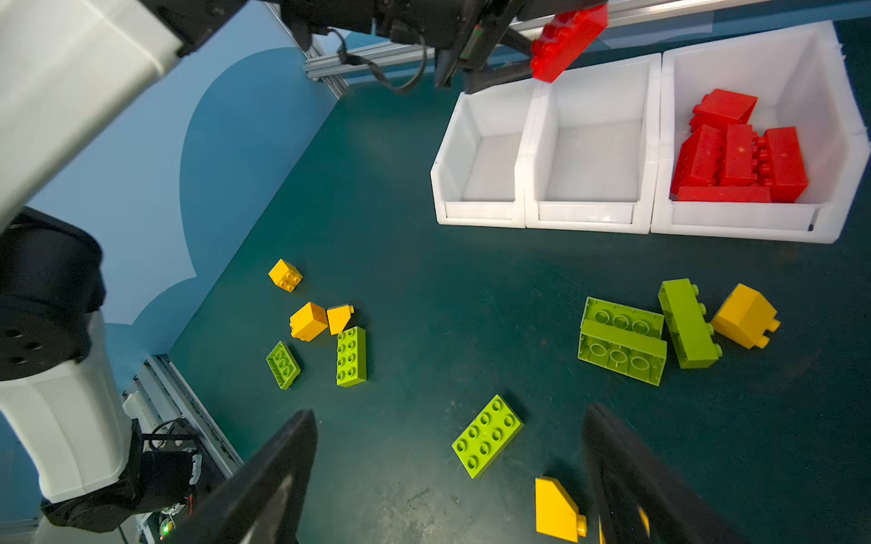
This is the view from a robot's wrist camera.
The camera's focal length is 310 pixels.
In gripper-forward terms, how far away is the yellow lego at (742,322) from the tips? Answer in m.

0.134m

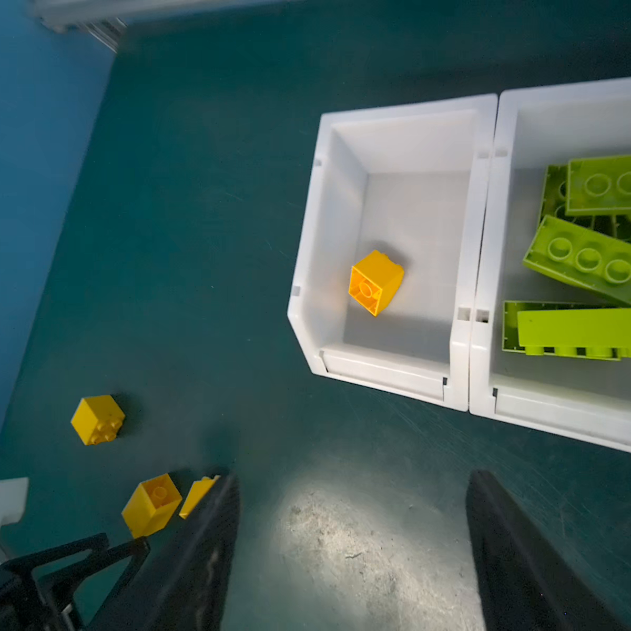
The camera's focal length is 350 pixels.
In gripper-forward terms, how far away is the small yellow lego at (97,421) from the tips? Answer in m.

0.226m

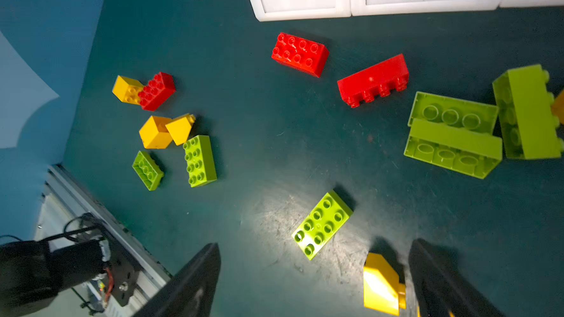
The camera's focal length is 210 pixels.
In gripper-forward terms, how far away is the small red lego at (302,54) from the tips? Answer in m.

0.204m

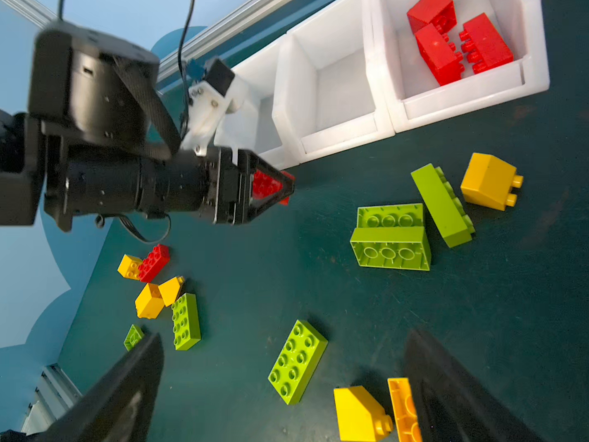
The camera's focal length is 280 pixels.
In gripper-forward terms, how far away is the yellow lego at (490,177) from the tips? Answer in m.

0.149m

